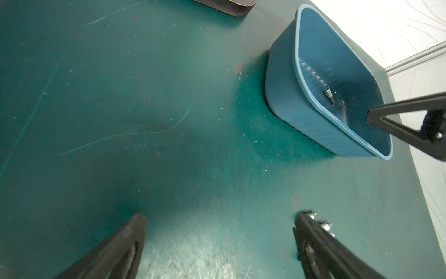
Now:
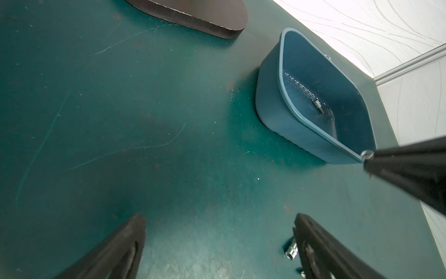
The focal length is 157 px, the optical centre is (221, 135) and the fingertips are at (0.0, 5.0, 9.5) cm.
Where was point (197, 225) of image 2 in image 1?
[201, 218]
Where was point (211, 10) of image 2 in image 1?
out of view
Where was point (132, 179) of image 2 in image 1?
[130, 168]
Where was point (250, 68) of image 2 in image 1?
[259, 51]
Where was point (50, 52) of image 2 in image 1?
[33, 19]
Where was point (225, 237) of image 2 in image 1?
[231, 231]
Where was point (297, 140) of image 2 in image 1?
[308, 130]
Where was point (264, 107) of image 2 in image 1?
[275, 94]
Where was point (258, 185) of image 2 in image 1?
[265, 177]
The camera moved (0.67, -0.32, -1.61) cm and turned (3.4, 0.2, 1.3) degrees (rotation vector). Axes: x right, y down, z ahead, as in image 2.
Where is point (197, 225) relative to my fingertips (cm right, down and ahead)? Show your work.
Match in image 1: (201, 218)
Lens distortion: small
With the camera's turn undone = (201, 218) rotated by (-3.4, -0.2, -1.3) degrees = (202, 231)
Disparity in y = 231 - 225 = 6 px, too small to triangulate
Estimated depth: about 15.6 cm
Right of the camera: about -2.4 cm
Down from the camera: about 8.4 cm
Offset = (right, down, depth) - fingertips = (-2.4, 8.4, 15.6) - (0.0, 5.0, 9.5) = (-2.4, 3.4, 6.1) cm
Would the fingertips close on that exact spot? no
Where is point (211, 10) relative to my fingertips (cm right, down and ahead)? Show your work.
Match in image 1: out of view, so can't triangulate
Estimated depth: about 23.3 cm
Right of the camera: about -1.5 cm
Down from the camera: about -17.4 cm
Offset = (right, down, depth) - fingertips = (-1.5, -17.4, 23.3) - (0.0, 5.0, 9.5) = (-1.5, -22.4, 13.8) cm
Would the fingertips close on that exact spot? no
